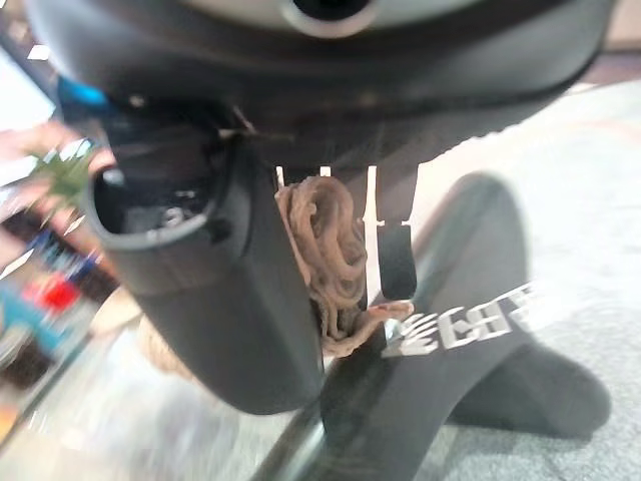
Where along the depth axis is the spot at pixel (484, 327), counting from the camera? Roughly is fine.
16 centimeters.
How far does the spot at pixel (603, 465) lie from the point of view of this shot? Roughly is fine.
33 centimeters, roughly.
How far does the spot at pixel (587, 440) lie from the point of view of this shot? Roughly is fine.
Estimated at 35 centimeters.
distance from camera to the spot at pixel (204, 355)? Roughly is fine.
It's roughly 8 centimeters from the lens.
